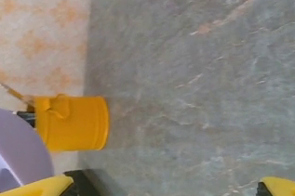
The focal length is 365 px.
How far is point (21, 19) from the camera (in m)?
0.725
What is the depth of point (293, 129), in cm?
27.9
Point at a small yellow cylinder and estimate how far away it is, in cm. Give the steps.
Position in the image: (70, 122)
Endpoints: (70, 97), (73, 150)
Size in the image = √((73 − 70)² + (150 − 97)²) = 53 px
True size ≈ 8.5 cm
Depth = focal length × true size ÷ size in the image = 365 × 8.5 ÷ 53 = 58.5 cm
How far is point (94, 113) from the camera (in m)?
0.585
